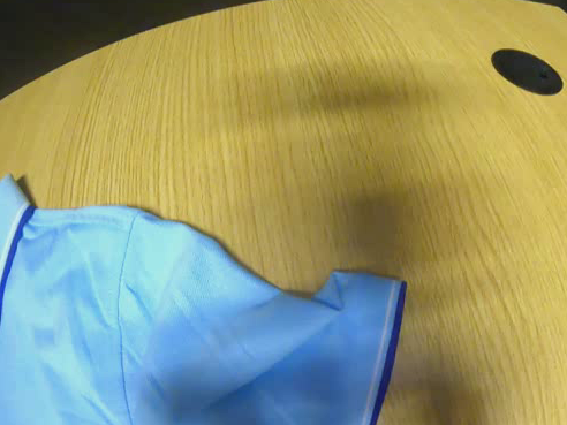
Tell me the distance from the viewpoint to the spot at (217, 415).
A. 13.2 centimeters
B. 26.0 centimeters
A
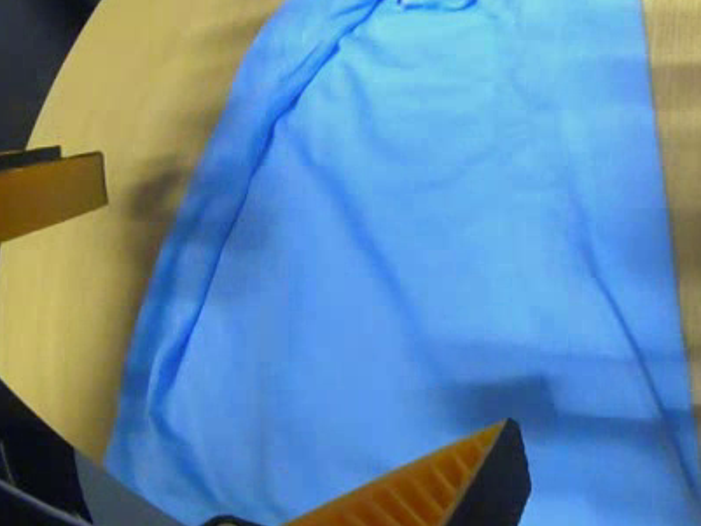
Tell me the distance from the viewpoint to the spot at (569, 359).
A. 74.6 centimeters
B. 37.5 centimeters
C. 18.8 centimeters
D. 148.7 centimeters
C
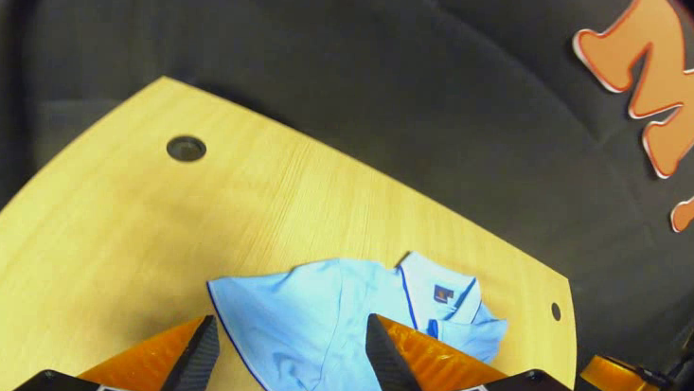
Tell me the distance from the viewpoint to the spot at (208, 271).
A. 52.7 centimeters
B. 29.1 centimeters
B
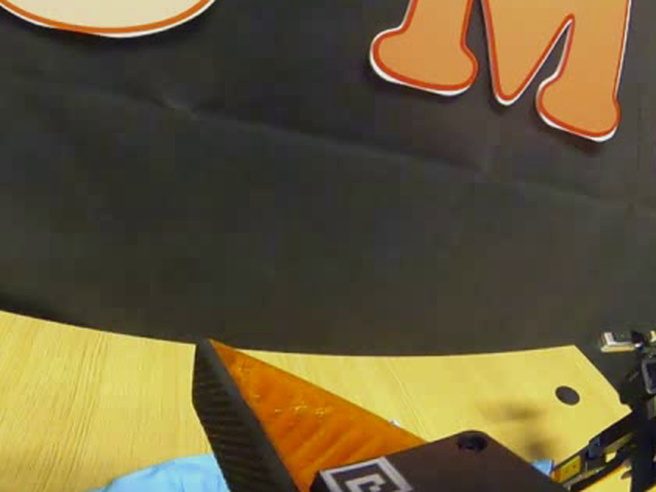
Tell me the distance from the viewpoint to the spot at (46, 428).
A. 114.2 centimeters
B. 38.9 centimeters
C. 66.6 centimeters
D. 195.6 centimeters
B
